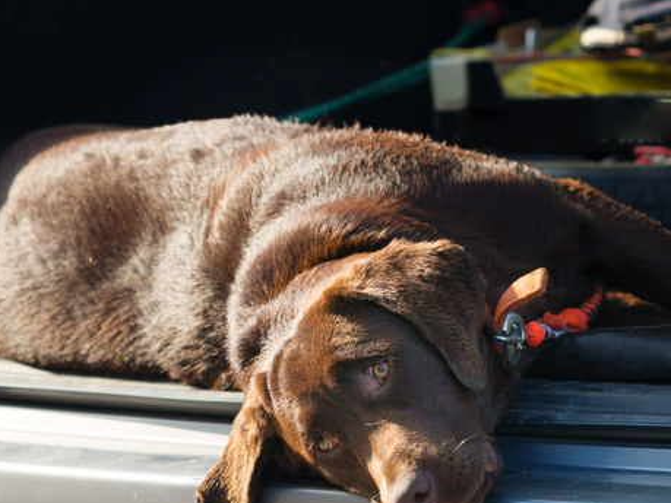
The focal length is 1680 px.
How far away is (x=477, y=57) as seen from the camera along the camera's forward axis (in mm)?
3843

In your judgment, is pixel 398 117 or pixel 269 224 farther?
pixel 398 117

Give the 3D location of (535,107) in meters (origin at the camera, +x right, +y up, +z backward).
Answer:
(0.45, 0.33, -3.83)

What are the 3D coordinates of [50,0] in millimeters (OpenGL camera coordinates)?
(-640, 562, -3754)

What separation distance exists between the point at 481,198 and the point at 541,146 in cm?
105

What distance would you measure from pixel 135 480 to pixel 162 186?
0.89 m

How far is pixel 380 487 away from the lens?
220cm

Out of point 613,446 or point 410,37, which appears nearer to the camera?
point 613,446

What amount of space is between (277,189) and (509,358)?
626mm

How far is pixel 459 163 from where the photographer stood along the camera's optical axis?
2917 millimetres

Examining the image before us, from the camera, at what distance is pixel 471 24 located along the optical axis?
182 inches

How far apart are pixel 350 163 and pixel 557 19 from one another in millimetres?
2007

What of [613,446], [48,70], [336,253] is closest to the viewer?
[613,446]

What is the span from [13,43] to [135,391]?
130 centimetres

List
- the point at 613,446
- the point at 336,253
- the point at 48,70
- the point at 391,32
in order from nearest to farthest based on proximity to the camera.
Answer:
the point at 613,446 < the point at 336,253 < the point at 48,70 < the point at 391,32

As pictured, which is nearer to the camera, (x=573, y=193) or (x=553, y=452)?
(x=553, y=452)

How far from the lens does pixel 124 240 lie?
307 cm

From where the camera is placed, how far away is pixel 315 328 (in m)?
2.42

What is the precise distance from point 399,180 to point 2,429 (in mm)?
784

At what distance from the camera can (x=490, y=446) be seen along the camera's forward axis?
223cm

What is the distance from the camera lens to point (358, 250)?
8.79 feet

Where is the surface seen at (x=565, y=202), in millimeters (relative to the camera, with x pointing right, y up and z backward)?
(399, 85, -2937)

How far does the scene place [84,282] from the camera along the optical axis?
3.05m
